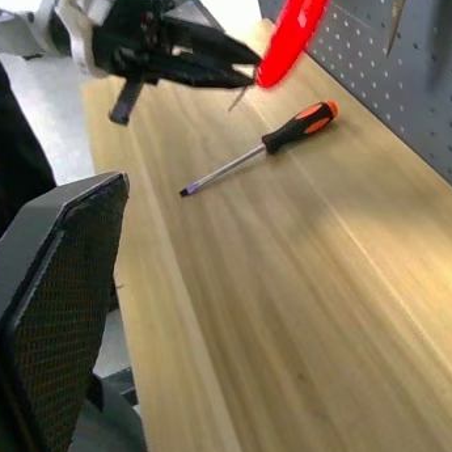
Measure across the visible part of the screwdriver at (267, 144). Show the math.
True size ≈ 17.9 cm
Edge pixels: (179, 194), (335, 107)
Apparent size = √((335 - 179)² + (194 - 107)²) = 179 px
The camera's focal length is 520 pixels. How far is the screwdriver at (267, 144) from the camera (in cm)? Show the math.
Distance = focal length · true size / apparent size = 520 · 17.9 / 179 = 52.0 cm
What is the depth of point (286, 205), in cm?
46.4
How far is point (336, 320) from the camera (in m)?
0.364
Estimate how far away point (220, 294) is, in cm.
40.5
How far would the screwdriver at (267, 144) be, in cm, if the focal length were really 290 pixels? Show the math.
Distance = focal length · true size / apparent size = 290 · 17.9 / 179 = 29.0 cm
